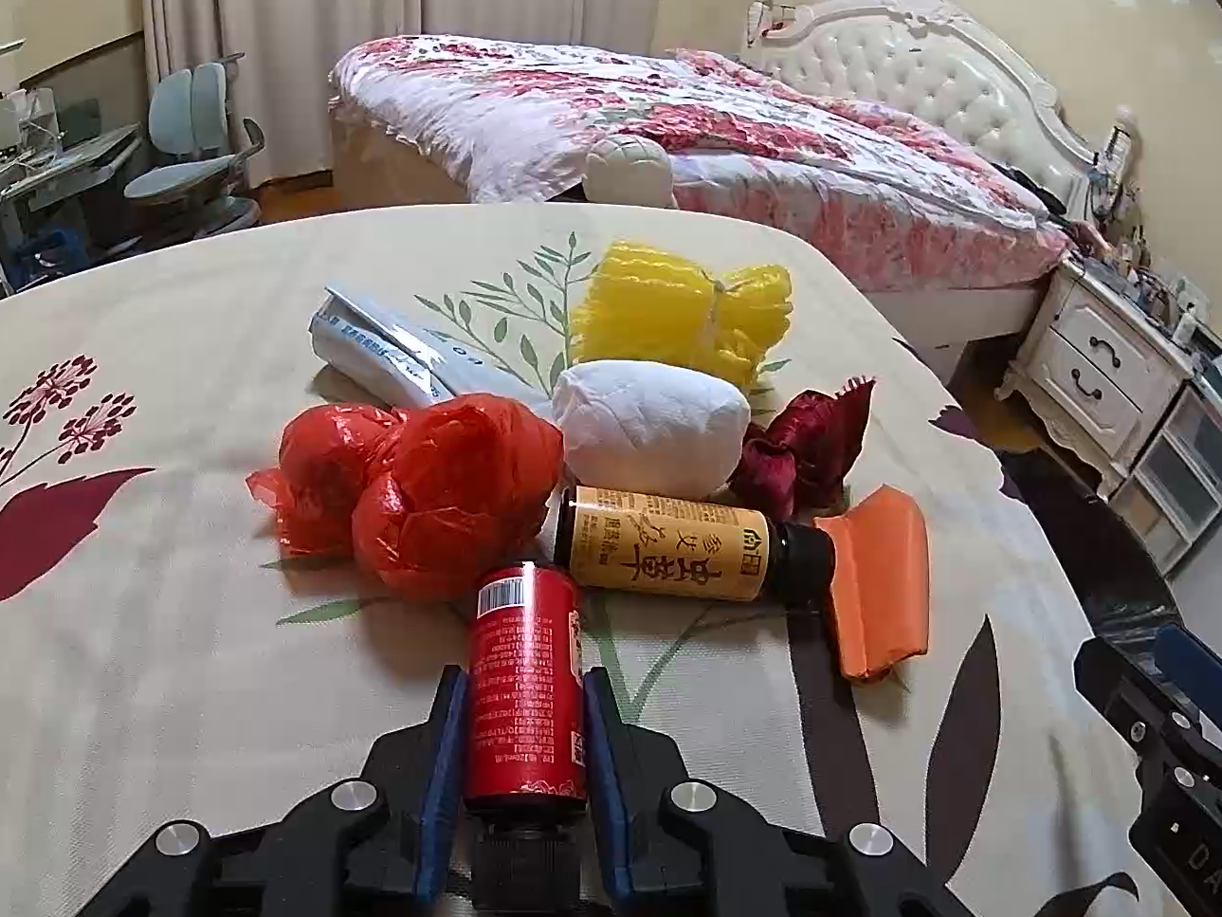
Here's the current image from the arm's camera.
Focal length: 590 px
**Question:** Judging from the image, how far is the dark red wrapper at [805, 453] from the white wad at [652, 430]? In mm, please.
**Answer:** About 56 millimeters.

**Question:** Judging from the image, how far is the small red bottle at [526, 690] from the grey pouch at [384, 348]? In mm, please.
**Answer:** About 122 millimeters.

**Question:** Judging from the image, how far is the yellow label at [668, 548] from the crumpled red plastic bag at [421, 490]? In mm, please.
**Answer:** About 56 millimeters.

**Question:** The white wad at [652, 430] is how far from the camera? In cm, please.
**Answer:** About 13.9 centimeters.

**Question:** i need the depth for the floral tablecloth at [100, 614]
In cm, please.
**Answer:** About 13.3 centimeters.

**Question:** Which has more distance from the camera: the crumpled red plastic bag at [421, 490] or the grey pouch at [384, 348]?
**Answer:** The grey pouch.

